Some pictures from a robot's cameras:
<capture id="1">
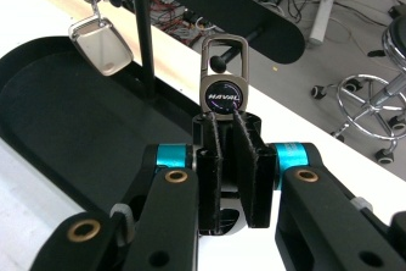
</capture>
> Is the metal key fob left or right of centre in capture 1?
left
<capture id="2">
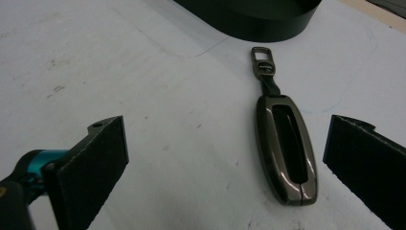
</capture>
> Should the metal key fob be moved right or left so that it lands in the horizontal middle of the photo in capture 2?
left
